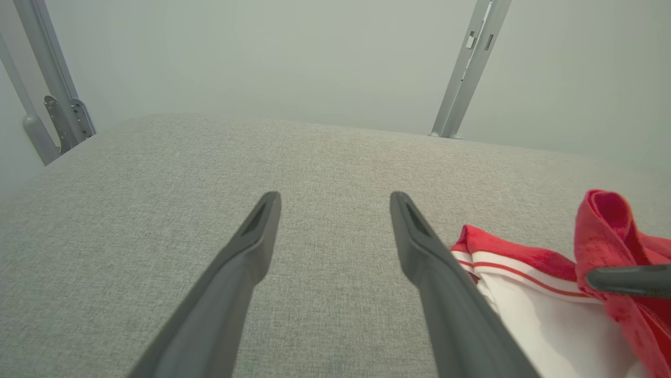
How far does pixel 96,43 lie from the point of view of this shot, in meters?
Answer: 0.602
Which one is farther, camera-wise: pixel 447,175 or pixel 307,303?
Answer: pixel 447,175
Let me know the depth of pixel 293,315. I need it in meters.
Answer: 0.180
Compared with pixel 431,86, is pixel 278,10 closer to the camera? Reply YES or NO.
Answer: YES
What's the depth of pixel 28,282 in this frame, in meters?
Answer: 0.174
